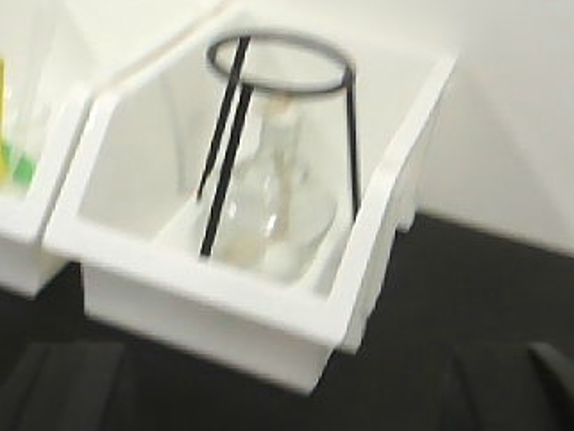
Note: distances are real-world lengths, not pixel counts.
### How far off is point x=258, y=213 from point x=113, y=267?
approx. 0.102 m

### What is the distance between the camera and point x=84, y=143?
approx. 0.438 m

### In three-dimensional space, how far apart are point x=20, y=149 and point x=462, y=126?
approx. 0.285 m

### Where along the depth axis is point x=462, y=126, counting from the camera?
approx. 0.588 m

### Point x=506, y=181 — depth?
approx. 0.596 m

